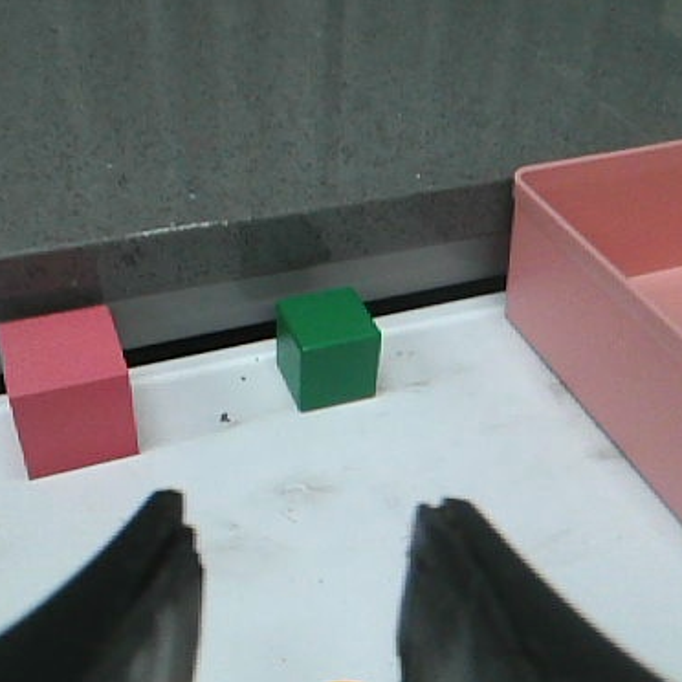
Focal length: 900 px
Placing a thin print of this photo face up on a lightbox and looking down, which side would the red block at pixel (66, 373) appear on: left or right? Left
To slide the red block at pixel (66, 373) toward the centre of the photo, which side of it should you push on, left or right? Left
